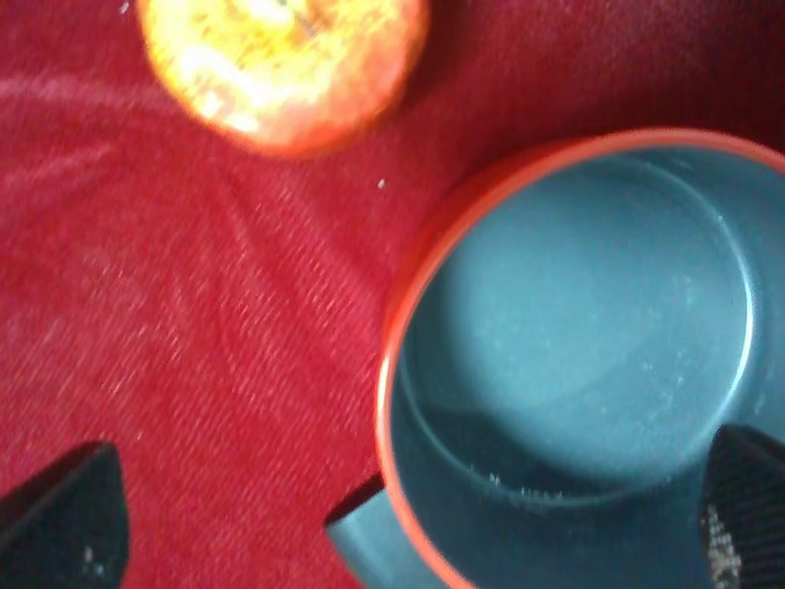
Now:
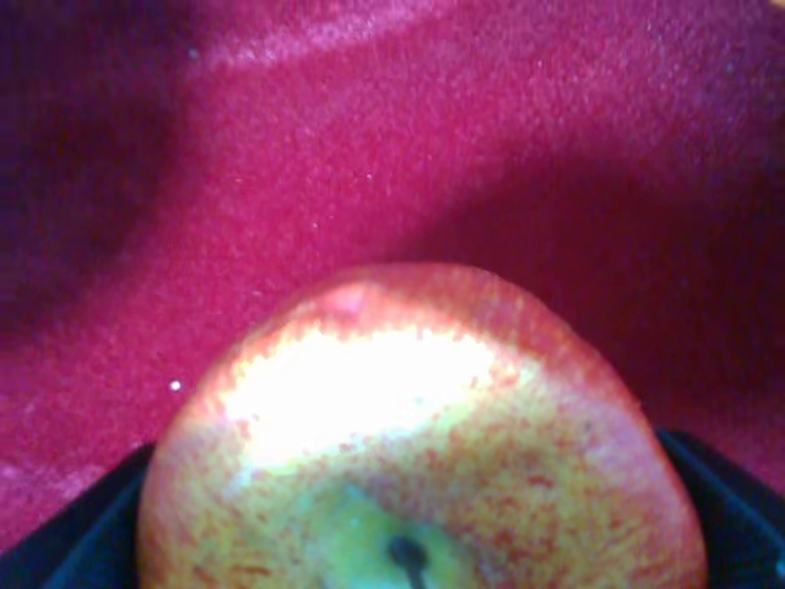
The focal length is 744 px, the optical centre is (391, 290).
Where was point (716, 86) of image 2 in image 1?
out of view
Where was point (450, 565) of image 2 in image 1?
out of view
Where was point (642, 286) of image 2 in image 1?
out of view
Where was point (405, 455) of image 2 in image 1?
out of view
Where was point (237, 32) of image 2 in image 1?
out of view
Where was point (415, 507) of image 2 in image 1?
out of view
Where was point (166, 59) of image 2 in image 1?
out of view
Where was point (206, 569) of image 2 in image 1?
out of view
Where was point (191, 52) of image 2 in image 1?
out of view
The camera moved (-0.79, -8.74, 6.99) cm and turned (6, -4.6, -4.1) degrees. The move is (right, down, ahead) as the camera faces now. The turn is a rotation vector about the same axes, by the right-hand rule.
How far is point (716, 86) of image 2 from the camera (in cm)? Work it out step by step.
Same point in image 1: out of view, so can't triangulate
Depth by eye ~ 16.1 cm
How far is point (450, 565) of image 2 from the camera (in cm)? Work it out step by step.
Same point in image 1: out of view, so can't triangulate
Depth by eye ~ 8.2 cm
